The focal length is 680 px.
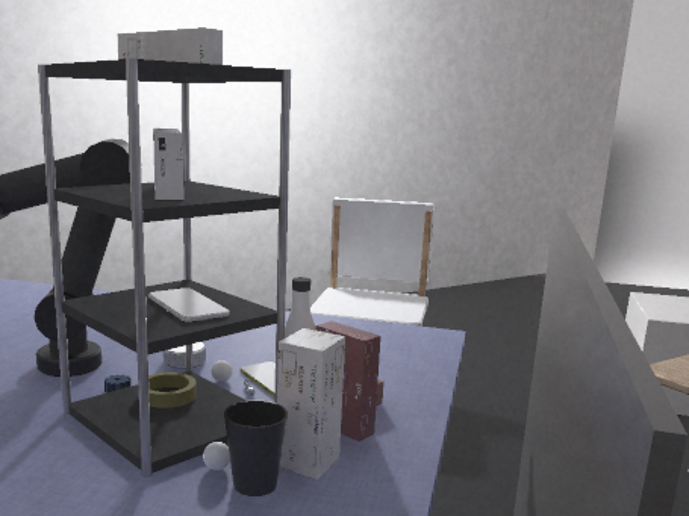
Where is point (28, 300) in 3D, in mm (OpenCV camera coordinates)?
(-822, 110, 1708)

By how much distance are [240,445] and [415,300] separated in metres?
2.04

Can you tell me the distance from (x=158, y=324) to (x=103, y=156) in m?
0.38

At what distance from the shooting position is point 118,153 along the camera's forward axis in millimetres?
1176

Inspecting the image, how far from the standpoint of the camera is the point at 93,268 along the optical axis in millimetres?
1236

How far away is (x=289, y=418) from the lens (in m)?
0.94

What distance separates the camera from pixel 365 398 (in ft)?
3.44

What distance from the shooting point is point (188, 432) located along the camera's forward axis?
1016 mm

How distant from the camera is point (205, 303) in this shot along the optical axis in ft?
3.43

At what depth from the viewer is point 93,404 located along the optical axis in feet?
3.57

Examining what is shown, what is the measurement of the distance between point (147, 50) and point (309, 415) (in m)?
0.57

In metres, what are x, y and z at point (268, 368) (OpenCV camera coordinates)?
(-0.149, 0.217, 1.315)

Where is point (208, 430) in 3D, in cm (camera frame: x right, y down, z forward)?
(-21.0, 26.7, 102.5)

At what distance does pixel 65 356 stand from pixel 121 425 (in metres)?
0.15

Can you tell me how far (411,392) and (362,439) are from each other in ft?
0.72

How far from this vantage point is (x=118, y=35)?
102.9 centimetres

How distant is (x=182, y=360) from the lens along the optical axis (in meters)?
1.30
